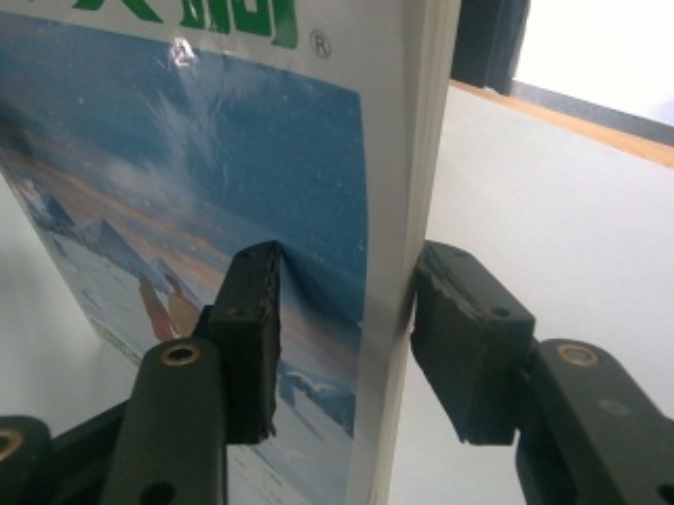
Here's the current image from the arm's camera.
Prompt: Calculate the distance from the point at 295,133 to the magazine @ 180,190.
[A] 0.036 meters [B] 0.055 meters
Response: B

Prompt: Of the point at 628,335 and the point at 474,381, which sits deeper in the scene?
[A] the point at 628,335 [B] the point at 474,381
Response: A

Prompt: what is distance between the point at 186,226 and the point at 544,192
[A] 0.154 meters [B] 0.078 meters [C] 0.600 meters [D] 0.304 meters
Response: D

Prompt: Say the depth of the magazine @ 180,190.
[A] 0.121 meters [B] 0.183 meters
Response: A

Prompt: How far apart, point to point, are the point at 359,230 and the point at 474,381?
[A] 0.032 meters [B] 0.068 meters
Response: A

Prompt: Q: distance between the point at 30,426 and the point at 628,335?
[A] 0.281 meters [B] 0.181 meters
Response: A

